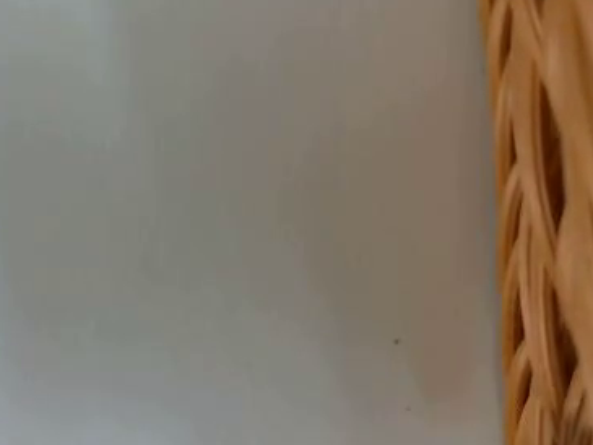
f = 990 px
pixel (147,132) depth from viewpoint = 13 cm.
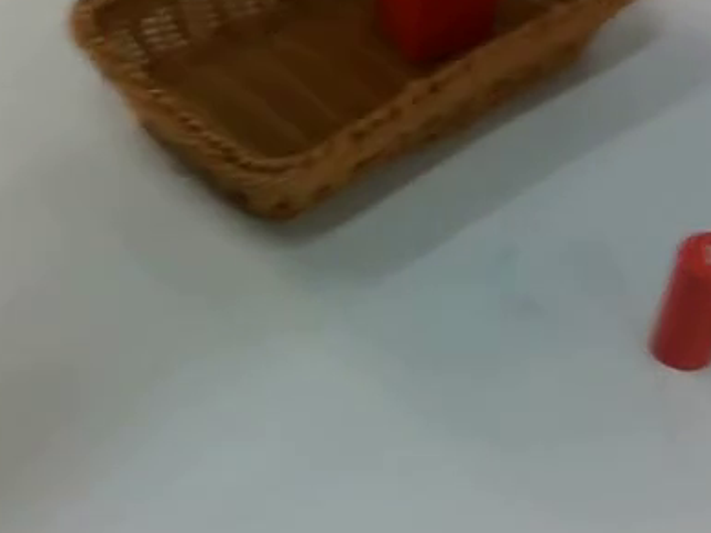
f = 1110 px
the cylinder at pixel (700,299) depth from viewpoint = 48 cm.
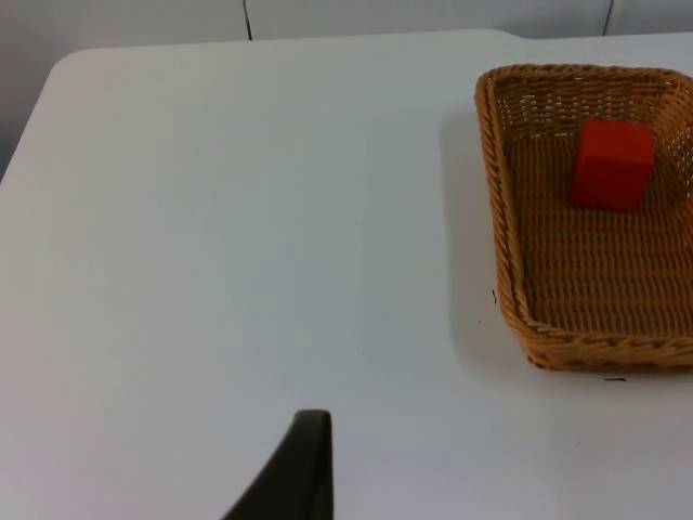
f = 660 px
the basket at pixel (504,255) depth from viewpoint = 44 cm.
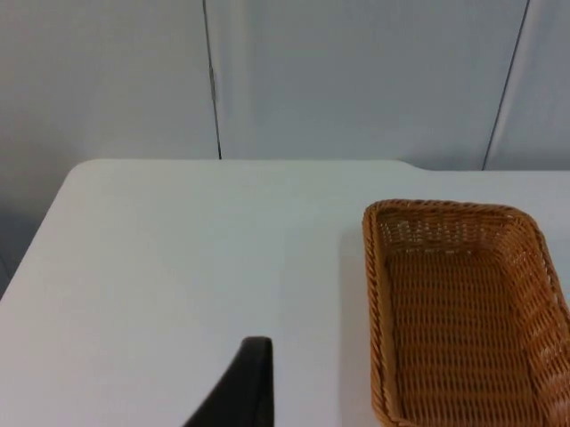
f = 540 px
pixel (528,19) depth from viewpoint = 68 cm.
